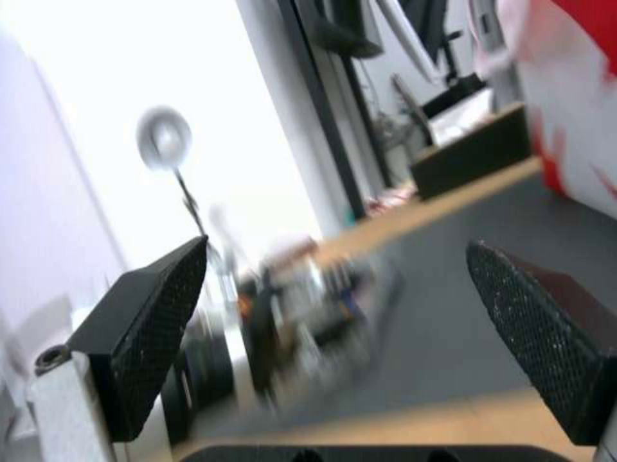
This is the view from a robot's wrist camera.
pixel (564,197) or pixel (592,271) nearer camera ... Pixel (592,271).
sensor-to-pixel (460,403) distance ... 24 cm.
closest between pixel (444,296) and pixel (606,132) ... Pixel (606,132).
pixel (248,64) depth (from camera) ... 89 cm.
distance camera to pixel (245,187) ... 100 cm.
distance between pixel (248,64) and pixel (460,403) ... 85 cm.
